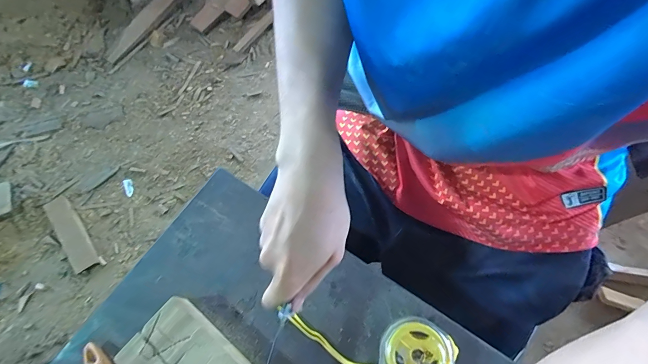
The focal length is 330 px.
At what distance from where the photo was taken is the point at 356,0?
0.234m

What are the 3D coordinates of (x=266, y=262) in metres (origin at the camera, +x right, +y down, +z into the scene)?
(-0.049, 0.068, 0.285)

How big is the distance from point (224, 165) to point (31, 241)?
701 millimetres

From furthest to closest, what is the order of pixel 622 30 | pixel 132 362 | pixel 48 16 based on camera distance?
1. pixel 48 16
2. pixel 132 362
3. pixel 622 30

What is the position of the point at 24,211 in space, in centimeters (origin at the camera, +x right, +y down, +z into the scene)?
(-105.4, 10.3, 118.0)

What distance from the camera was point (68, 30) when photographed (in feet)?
4.723

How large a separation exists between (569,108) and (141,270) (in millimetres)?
405

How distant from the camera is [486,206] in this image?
14.76 inches

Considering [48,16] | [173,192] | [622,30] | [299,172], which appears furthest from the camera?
[48,16]

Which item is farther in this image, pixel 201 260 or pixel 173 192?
pixel 173 192

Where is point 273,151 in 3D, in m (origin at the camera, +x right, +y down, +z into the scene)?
(-0.189, -0.116, 1.257)

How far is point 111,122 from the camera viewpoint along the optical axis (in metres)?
1.320

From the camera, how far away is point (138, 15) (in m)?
1.485

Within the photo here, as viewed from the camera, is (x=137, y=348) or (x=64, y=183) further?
(x=64, y=183)

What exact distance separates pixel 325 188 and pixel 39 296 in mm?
1285

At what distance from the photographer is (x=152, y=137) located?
1293mm

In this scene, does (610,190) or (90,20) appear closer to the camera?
(610,190)

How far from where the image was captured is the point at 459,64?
21.4cm

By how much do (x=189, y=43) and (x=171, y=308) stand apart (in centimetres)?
141.3

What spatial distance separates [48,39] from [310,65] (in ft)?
5.497

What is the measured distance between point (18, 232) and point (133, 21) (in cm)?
96.9

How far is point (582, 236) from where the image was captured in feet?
1.209

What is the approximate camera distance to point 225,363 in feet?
1.007
